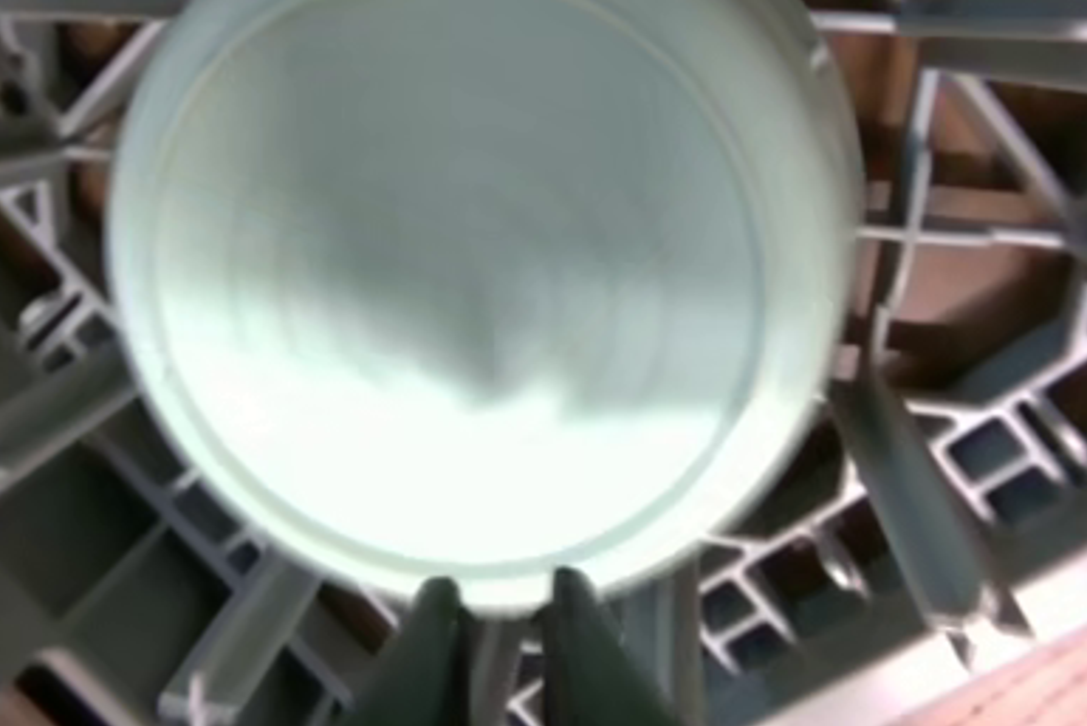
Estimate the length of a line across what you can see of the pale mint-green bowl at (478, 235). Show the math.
True size: about 9.6 cm
Edges: (114, 163), (845, 289)
Size in pixels = sqrt((845 - 114)^2 + (289 - 163)^2) = 742 px
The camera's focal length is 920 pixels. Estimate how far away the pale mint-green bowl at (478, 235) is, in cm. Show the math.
Distance from the camera = focal length * true size / size in pixels = 920 * 9.6 / 742 = 11.9 cm
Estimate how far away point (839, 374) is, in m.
0.192
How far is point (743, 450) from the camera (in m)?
0.115
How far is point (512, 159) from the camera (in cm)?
11.0
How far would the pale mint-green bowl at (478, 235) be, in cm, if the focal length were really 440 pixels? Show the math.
Distance from the camera = focal length * true size / size in pixels = 440 * 9.6 / 742 = 5.7 cm
